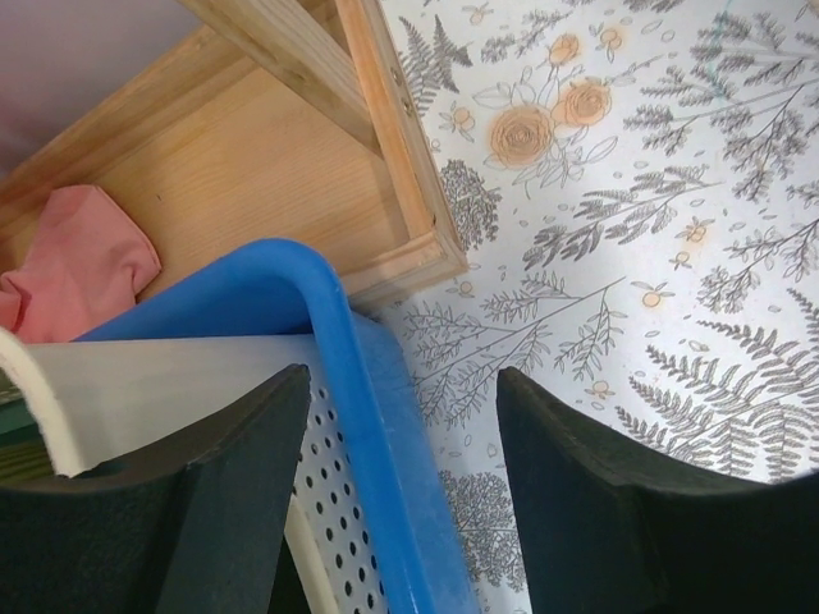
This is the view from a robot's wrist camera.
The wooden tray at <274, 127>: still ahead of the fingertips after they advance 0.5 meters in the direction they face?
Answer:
Nope.
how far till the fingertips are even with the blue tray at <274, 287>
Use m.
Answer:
To be level with the blue tray at <274, 287>, the gripper must still advance 0.080 meters.
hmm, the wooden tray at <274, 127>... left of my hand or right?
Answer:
Measured against the claw, the wooden tray at <274, 127> lies left.
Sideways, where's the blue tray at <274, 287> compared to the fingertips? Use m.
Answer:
With respect to the gripper tips, the lateral displacement of the blue tray at <274, 287> is 0.061 meters to the left.
